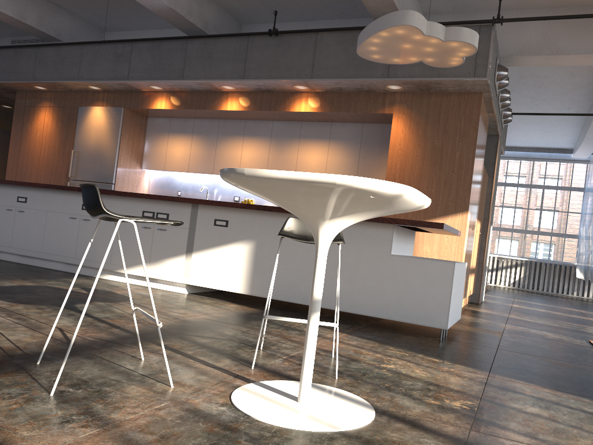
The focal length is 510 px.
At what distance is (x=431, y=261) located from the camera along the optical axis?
4240mm

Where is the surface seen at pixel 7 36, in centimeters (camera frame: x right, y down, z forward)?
(-619, -392, 1022)

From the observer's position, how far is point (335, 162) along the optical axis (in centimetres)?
746

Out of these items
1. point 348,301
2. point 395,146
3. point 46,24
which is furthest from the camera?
point 46,24

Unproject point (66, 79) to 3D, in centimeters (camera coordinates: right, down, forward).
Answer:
(-400, -245, 815)

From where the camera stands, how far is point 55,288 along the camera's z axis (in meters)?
4.55

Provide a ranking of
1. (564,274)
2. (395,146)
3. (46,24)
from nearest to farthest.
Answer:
1. (395,146)
2. (46,24)
3. (564,274)

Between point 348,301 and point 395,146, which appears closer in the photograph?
point 348,301

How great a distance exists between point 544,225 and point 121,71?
11.7m

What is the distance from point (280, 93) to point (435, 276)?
162 inches

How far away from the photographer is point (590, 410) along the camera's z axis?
2.66 metres

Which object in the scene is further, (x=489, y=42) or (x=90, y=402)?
(x=489, y=42)

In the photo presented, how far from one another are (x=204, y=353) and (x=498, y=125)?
252 inches

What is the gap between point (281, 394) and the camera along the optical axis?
229 centimetres

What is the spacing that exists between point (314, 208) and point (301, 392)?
0.80 metres

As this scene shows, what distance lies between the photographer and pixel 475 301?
27.0 feet

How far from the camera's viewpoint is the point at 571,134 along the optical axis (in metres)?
12.5

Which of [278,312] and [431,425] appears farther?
[278,312]

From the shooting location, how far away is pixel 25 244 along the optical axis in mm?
6015

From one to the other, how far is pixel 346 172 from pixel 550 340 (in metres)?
3.58

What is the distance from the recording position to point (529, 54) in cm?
656

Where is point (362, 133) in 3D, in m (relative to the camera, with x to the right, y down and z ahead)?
(0.63, -1.43, 7.33)

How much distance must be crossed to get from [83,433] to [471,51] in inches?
180
